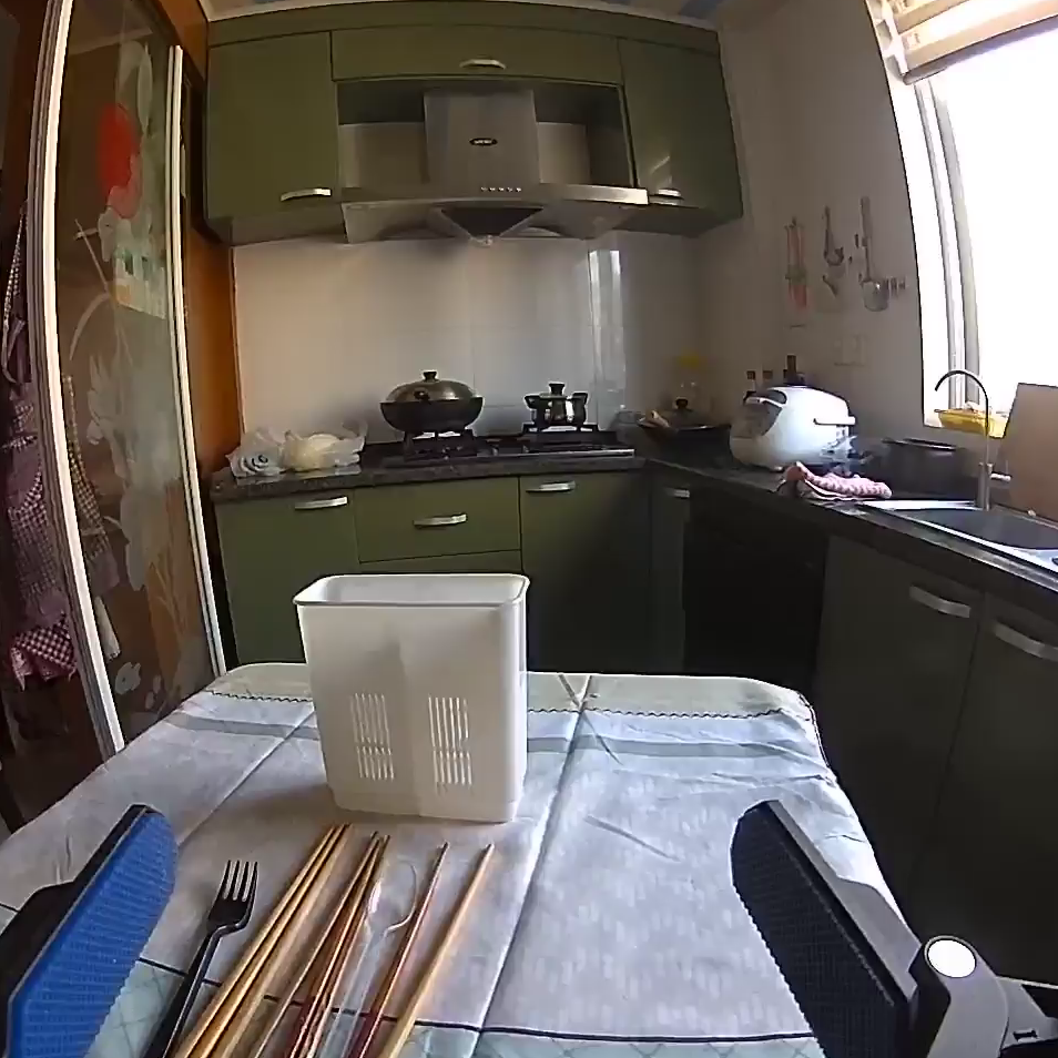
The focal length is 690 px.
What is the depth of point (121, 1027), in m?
0.282
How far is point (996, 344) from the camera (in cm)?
115.2
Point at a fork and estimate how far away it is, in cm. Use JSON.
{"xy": [231, 908], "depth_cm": 37.5}
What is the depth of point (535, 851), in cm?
41.9
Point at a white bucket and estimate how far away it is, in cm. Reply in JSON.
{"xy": [416, 662], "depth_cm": 41.9}
